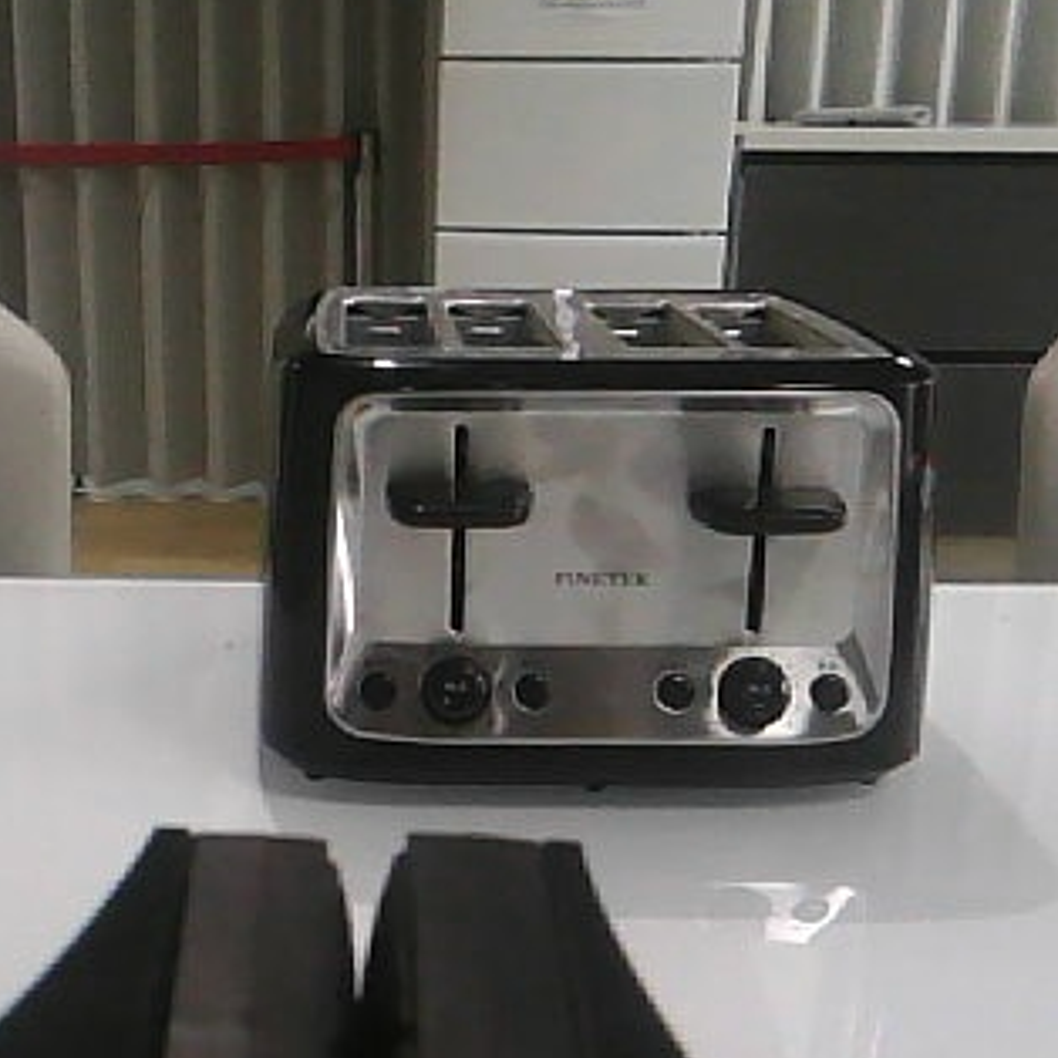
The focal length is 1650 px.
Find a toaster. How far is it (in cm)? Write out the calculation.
Pixel: (598, 537)
Edges: (267, 533), (927, 544)
Apparent size = √((927 − 267)² + (544 − 533)²) = 660 px
Physical size ≈ 25.1 cm
Depth = focal length × physical size / apparent size = 1650 × 25.1 / 660 = 62.8 cm
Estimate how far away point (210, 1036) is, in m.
0.09
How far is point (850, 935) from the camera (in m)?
0.56
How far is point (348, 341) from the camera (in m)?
0.68
